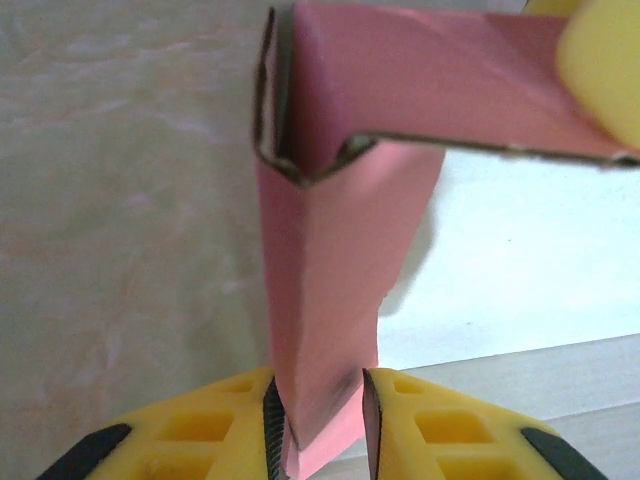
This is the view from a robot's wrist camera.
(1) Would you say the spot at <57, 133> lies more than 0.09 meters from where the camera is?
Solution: yes
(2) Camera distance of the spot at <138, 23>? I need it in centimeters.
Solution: 26.1
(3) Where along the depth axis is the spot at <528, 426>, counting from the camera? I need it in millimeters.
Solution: 63
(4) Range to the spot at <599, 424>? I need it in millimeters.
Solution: 155
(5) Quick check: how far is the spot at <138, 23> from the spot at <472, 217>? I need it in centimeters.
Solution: 24.8
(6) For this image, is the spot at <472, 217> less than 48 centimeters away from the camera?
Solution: yes
